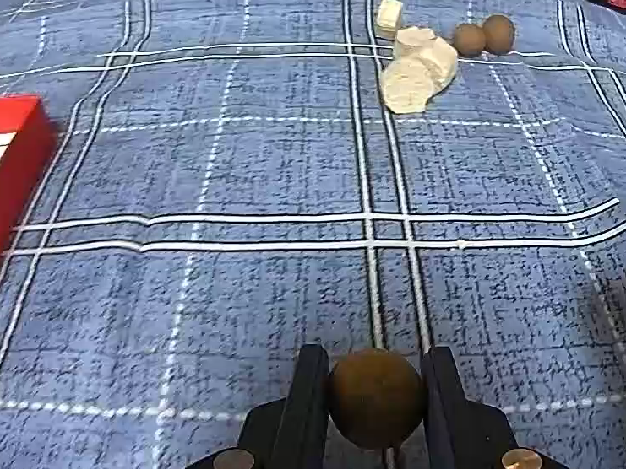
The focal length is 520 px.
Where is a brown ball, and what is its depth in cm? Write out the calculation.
Pixel: (377, 396)
Opposite edges: (376, 348), (376, 449)
Apparent size = 449 - 348 = 101 px
Real size ≈ 2.2 cm
Distance from the camera = focal length * real size / apparent size = 520 * 2.2 / 101 = 11.3 cm
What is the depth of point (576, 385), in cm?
15.8
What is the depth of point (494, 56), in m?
0.317
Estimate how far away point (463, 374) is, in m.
0.162
